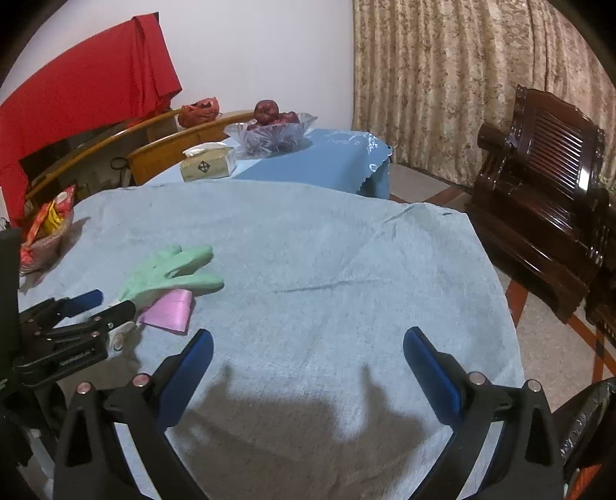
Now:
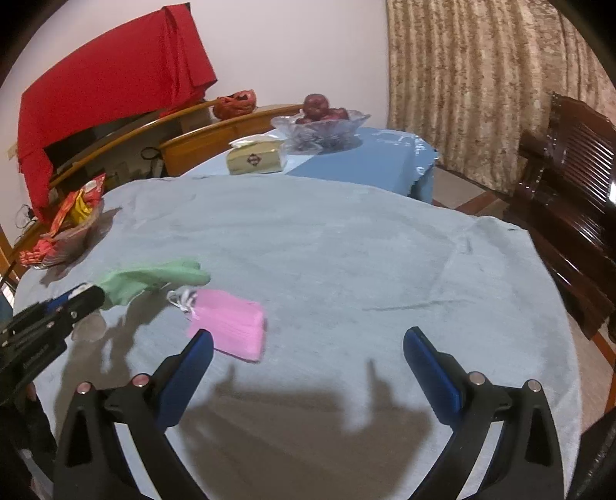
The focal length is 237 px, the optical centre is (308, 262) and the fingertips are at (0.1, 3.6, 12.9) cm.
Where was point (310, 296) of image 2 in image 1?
[244, 288]
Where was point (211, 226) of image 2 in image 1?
[163, 230]
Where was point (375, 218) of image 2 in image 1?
[305, 212]
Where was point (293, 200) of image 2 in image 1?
[233, 201]
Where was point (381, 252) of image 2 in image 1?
[303, 243]
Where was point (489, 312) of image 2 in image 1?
[406, 292]
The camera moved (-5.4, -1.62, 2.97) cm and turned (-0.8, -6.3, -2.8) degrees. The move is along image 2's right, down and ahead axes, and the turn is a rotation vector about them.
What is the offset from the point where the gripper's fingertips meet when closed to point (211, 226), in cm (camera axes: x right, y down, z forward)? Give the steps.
Match in image 1: (163, 230)
Lens distortion: too large to triangulate
Depth by eye ≈ 32.4 cm
Right of the camera ≈ -14.1 cm
Down from the camera ≈ -5.2 cm
From the fingertips = (right, down, depth) − fingertips = (-14.1, -5.2, 32.4) − (0.1, 3.6, 12.9) = (-14.2, -8.8, 19.5) cm
Between the fingers? no
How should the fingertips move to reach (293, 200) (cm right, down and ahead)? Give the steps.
Match in image 1: (233, 201)
Lens distortion: too large to triangulate
Depth by eye ≈ 35.0 cm
Right of the camera ≈ -2.2 cm
Down from the camera ≈ -9.4 cm
From the fingertips = (right, down, depth) − fingertips = (-2.2, -9.4, 35.0) − (0.1, 3.6, 12.9) = (-2.3, -13.0, 22.1) cm
Between the fingers? no
